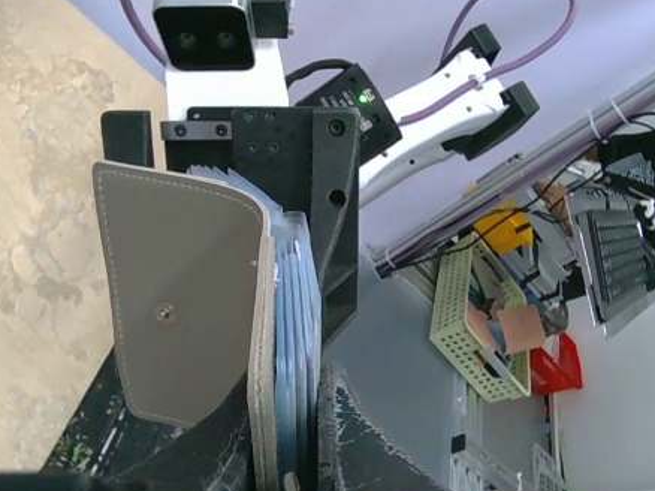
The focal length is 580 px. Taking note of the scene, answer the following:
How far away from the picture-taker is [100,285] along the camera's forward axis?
626 mm

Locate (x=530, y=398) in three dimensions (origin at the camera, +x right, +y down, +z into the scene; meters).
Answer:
(1.119, 0.847, 3.158)

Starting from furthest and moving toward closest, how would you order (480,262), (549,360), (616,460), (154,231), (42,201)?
(549,360)
(616,460)
(480,262)
(42,201)
(154,231)

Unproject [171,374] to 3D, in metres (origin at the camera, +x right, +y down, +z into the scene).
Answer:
(-0.058, 0.048, 0.212)

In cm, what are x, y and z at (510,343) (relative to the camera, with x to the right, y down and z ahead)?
(32.8, 17.6, 103.1)

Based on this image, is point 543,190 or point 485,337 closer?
point 543,190

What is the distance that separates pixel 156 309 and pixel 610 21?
0.762m

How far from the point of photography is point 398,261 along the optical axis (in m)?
1.031

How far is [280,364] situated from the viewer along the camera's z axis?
4.21 inches

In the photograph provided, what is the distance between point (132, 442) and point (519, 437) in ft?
8.730

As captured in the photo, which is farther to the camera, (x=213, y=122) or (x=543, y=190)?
(x=543, y=190)

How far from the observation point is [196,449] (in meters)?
0.086

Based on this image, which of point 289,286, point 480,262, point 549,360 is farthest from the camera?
point 549,360

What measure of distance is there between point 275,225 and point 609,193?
0.904 meters

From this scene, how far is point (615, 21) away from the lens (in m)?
0.753

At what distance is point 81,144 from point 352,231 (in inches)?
21.10

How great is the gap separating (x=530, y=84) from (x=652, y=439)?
255.5 centimetres

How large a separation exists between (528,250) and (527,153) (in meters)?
0.723

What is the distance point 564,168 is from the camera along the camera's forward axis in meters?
0.868

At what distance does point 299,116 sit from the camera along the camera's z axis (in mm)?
277

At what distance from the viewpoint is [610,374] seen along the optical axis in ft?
10.315

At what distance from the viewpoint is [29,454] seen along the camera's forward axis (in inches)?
19.28

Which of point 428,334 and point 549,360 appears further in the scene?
point 549,360
